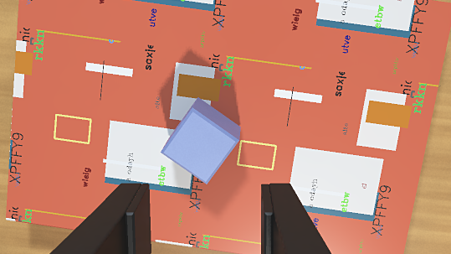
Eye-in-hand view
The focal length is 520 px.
### How far does the camera sit from the cube?
25.9 cm or so.

### Quick one: gripper-relative move to the book, all three components?
That's 1.3 cm right, 2.8 cm up and 14.7 cm forward.

### Left or right: which way must the jaws travel to line up with the cube?
Left.

### You're looking through the wrist camera. How would you move to aim straight at the surface at (37, 94)?
You'd go 10.4 cm left and 0.8 cm up.

### Give the lateral move that would center the gripper on the surface at (344, 142).
Close to 6.6 cm right.

### Measured only along the gripper's pointing direction, how far away from the fingertips is the surface at (37, 94)?
15.0 cm in the pointing direction.

